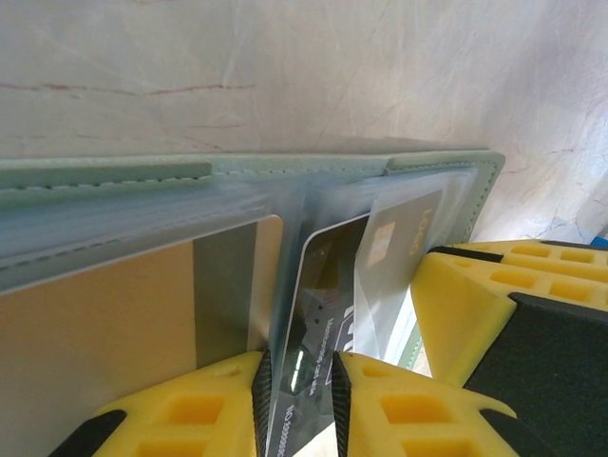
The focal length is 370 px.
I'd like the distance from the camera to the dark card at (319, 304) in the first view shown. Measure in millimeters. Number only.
90
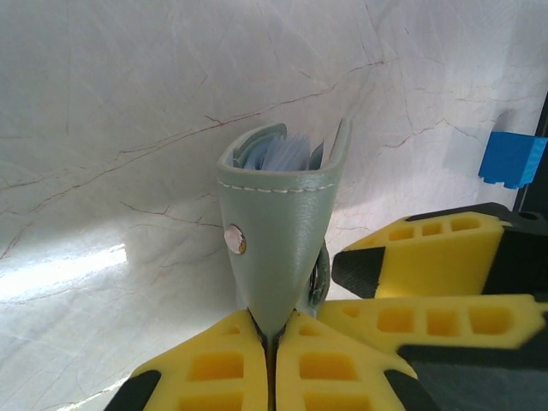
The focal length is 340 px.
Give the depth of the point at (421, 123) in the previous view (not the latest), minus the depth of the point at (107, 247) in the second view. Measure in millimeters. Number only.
-21
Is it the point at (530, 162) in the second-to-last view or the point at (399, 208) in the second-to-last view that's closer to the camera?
point at (399, 208) in the second-to-last view
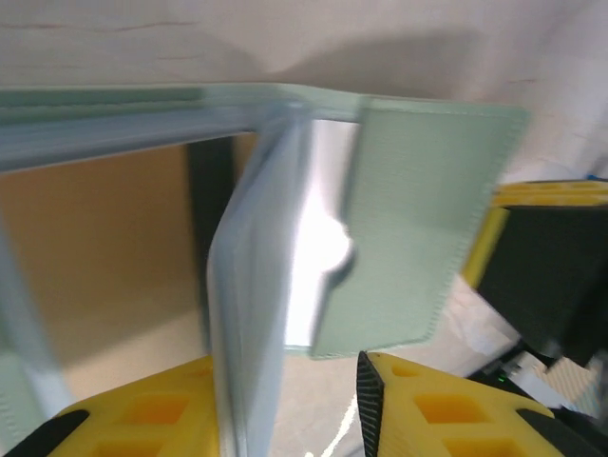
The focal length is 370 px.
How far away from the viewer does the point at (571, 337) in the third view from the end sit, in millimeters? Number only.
75
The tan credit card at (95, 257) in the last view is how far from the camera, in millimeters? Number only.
90
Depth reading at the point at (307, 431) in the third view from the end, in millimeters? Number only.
118
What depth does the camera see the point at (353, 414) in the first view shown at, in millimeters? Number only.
67
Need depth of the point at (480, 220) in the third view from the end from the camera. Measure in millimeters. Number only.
145
